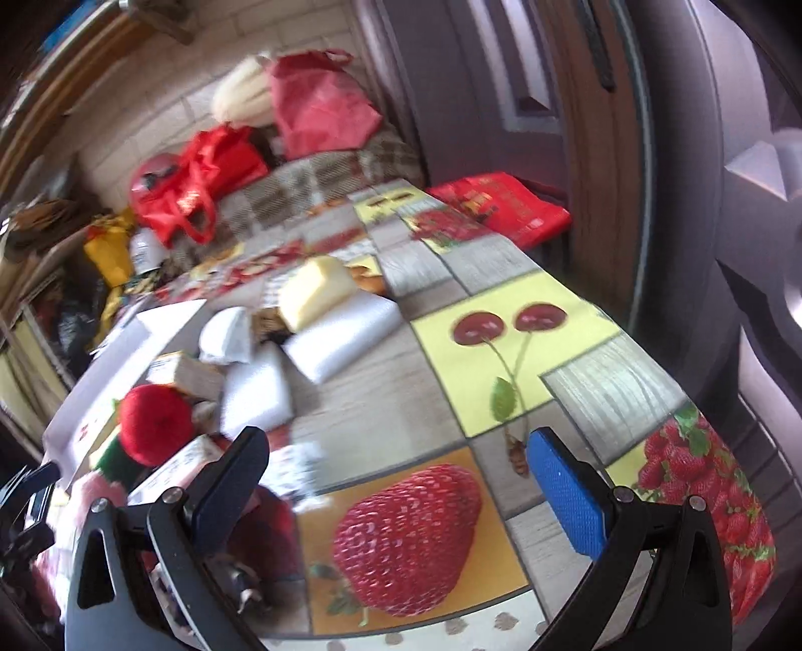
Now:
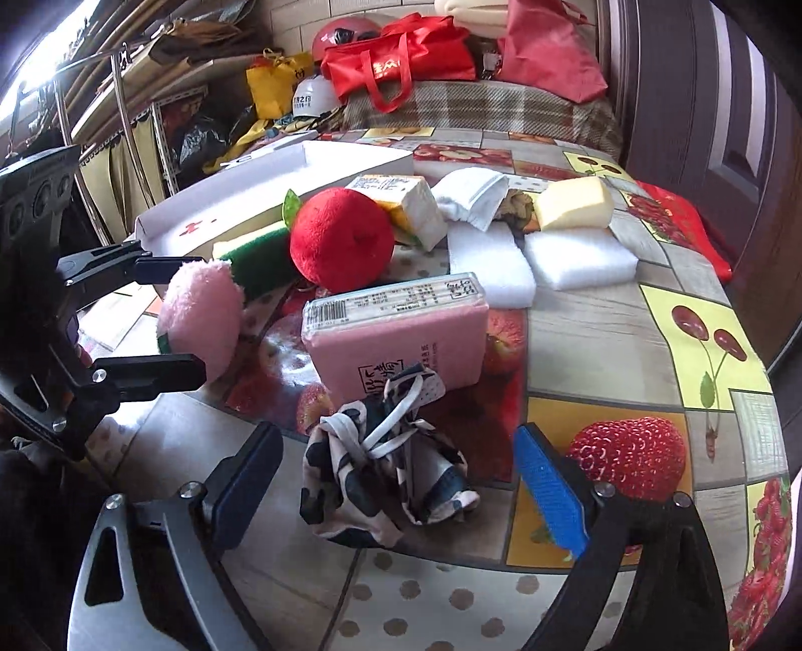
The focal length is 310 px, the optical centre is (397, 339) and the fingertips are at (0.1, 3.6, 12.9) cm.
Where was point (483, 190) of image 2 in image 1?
[230, 332]
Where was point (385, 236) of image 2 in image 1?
[179, 409]
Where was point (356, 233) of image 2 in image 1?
[156, 420]
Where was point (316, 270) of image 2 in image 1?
[145, 459]
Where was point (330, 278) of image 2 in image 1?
[157, 460]
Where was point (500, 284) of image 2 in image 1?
[258, 413]
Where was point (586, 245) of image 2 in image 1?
[337, 322]
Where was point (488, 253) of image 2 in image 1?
[248, 384]
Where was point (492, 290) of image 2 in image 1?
[255, 421]
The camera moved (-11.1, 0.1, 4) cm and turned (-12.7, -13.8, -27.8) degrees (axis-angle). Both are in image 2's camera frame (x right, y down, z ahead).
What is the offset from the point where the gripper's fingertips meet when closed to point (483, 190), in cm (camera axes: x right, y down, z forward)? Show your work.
In image 1: (230, 332)
Lens distortion: too large to triangulate
Depth: about 18.9 cm
Right of the camera: about 5.9 cm
Down from the camera: about -10.2 cm
From the fingertips = (right, down, depth) - fingertips = (5.9, -10.2, 18.9) - (0.1, 3.6, 12.9) = (5.8, -13.8, 6.0) cm
Between the fingers? no
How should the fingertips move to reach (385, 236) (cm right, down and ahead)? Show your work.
In image 1: (179, 409)
Lens distortion: too large to triangulate
Depth: about 18.9 cm
Right of the camera: about -0.8 cm
Down from the camera: about -6.5 cm
From the fingertips = (right, down, depth) - fingertips = (-0.8, -6.5, 18.9) - (0.1, 3.6, 12.9) = (-0.9, -10.1, 6.0) cm
Between the fingers? no
